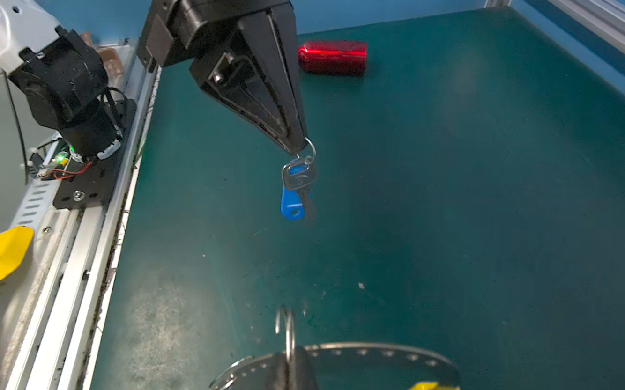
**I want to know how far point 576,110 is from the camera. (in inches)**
19.7 inches

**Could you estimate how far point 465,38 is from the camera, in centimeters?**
63.0 centimeters

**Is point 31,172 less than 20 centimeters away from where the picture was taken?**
No

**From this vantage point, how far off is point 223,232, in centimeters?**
36.4 centimeters

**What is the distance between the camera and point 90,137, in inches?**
15.6 inches

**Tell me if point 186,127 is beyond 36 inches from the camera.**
No

